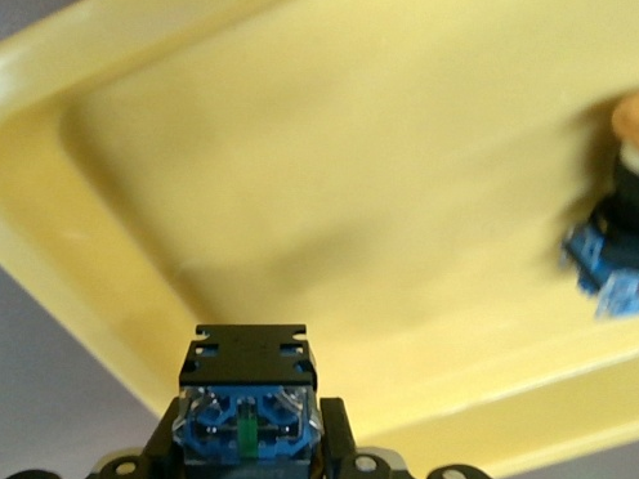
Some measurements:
the yellow tray at [325, 175] depth from viewpoint (inches) = 6.7
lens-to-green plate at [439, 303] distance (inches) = not in the image
the surface at [463, 390] observed depth (inches) = 10.0
